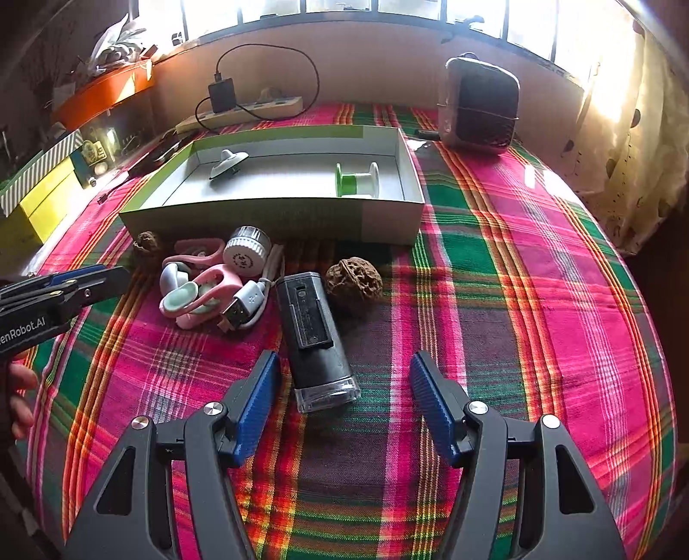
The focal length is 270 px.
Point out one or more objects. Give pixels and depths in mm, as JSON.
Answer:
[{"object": "black flashlight", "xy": [311, 340], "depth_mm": 109}, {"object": "small portable fan", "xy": [480, 105], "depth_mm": 235}]

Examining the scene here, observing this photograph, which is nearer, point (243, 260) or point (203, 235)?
point (243, 260)

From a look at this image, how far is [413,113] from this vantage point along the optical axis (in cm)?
41.1

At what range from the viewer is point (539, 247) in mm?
177

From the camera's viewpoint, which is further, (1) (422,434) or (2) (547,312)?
(2) (547,312)

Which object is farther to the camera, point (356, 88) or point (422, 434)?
point (356, 88)

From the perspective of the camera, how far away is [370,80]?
414 mm

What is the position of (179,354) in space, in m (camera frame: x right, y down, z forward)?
(-0.092, 0.037, 0.126)

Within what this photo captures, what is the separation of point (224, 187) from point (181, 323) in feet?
0.505

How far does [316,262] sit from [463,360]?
0.104 meters

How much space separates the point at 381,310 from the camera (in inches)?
5.67

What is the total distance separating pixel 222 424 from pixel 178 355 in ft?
0.261

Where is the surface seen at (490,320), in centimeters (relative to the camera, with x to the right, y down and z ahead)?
(8.7, 1.9, 13.8)

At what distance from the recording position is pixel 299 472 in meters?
0.092

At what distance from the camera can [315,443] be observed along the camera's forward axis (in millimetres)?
101

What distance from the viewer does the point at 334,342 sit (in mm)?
109

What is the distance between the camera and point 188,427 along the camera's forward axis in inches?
2.41

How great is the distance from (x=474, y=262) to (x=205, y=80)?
0.644m
